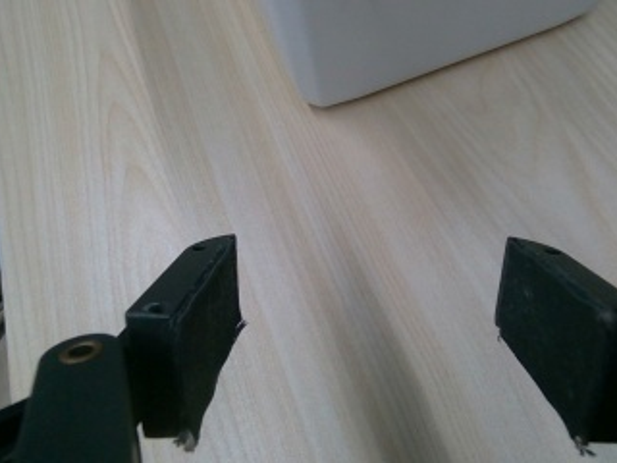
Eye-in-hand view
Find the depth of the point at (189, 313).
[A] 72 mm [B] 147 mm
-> A
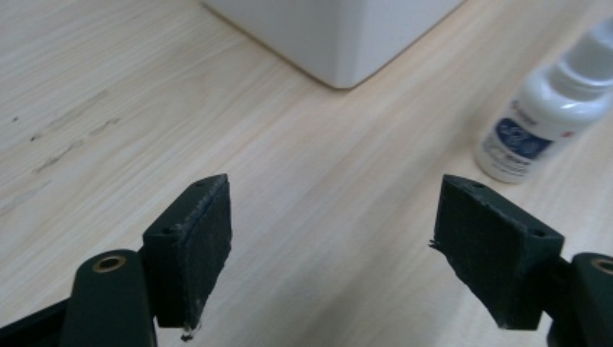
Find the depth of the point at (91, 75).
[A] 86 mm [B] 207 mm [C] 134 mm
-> B
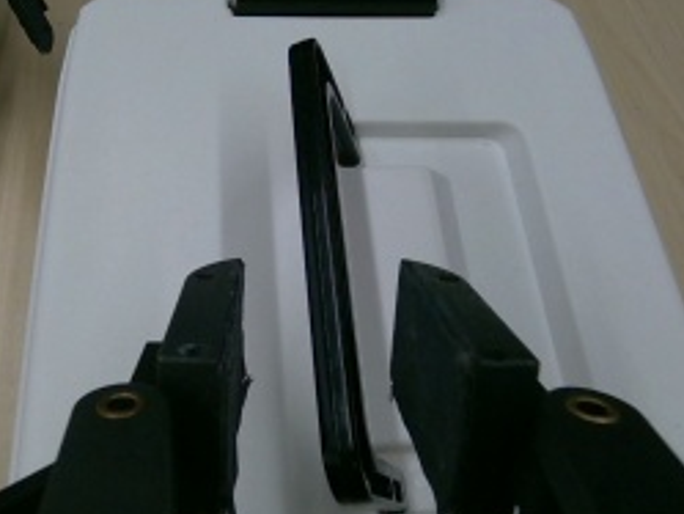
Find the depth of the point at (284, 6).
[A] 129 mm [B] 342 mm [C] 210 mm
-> C
